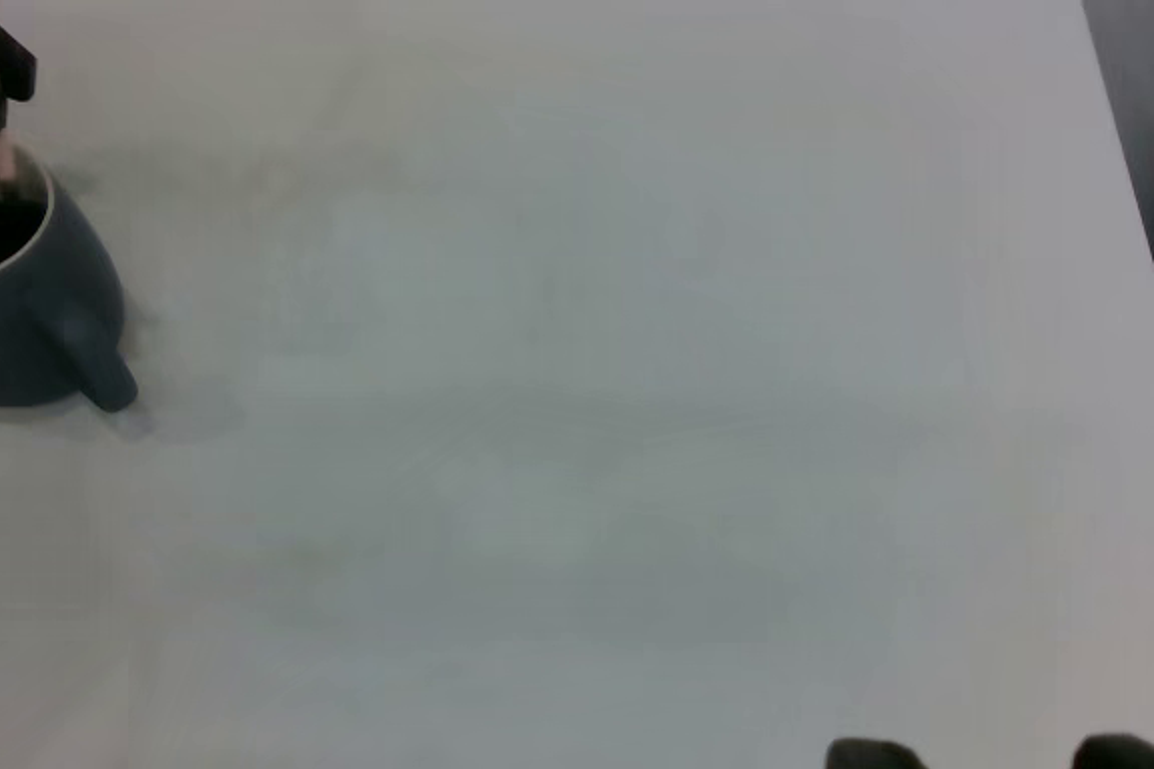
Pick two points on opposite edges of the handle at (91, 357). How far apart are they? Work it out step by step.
True span: about 5.6 cm
Endpoints: (56, 304), (125, 408)
Span in pixels = sqrt((125 - 56)^2 + (408 - 304)^2) = 125 px
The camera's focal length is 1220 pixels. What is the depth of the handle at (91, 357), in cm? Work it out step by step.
Distance from the camera = focal length * true span / span in pixels = 1220 * 5.6 / 125 = 54.7 cm
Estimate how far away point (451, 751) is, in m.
0.48
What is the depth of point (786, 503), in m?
0.53
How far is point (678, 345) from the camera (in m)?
0.58
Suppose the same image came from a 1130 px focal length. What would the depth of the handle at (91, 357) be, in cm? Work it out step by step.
Distance from the camera = focal length * true span / span in pixels = 1130 * 5.6 / 125 = 50.6 cm
